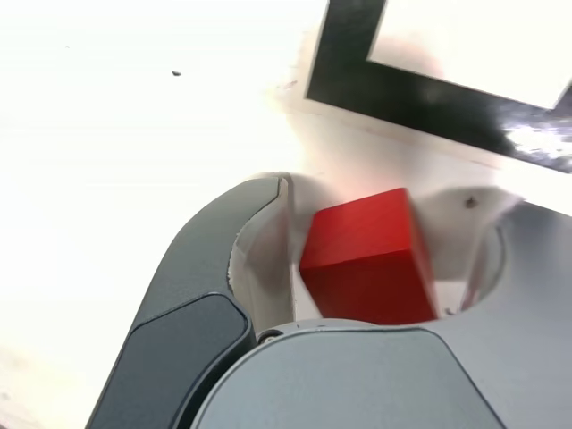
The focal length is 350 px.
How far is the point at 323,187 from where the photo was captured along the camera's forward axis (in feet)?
0.479

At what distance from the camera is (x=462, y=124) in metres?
0.119

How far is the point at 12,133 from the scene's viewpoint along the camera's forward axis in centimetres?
17.4

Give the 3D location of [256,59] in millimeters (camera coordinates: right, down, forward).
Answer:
(-10, -56, 126)

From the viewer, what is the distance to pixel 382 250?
113 mm

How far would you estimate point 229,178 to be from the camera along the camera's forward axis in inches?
6.13

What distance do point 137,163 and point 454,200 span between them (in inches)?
5.49

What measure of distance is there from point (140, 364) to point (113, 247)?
0.155m

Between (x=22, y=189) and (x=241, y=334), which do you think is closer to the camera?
(x=241, y=334)

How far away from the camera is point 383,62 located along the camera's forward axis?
0.116 metres

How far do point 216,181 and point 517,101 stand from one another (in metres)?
0.118

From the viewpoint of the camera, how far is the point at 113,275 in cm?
21.4

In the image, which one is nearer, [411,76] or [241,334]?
[241,334]

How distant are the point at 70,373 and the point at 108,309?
123mm

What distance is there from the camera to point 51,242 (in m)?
0.213

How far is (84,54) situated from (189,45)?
0.159 feet

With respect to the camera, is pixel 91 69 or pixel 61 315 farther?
pixel 61 315

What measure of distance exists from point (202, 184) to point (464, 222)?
4.44 inches

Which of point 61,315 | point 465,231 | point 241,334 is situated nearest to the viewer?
point 241,334

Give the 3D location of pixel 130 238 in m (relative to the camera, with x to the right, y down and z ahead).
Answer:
(-0.085, 0.013, 0.193)

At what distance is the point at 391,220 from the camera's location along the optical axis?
12.2 cm

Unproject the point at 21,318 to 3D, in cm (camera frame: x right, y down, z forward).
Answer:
(-20.8, 8.2, 27.4)

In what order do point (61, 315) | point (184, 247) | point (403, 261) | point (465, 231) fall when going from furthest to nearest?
point (61, 315)
point (465, 231)
point (403, 261)
point (184, 247)
